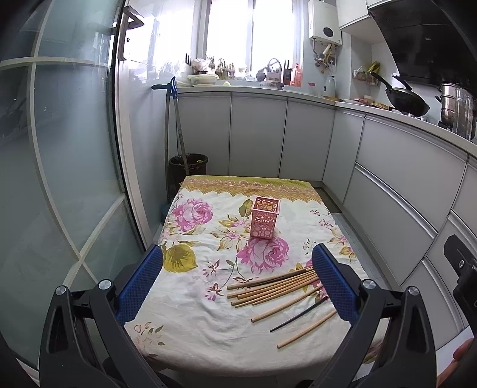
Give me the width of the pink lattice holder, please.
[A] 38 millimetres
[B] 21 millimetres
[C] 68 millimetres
[C]
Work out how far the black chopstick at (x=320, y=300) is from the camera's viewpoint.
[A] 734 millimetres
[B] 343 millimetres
[B]
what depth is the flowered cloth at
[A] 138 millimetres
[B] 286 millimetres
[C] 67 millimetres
[B]
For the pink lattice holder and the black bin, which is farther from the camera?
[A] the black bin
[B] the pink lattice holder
[A]
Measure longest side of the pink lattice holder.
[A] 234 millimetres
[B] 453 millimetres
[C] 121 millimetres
[C]
